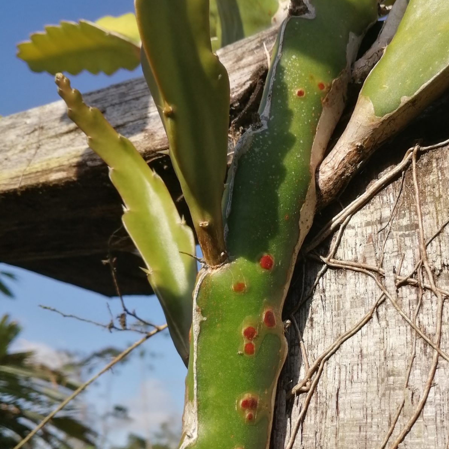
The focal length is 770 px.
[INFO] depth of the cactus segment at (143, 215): 421 millimeters
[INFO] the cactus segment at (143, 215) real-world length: 170 millimeters
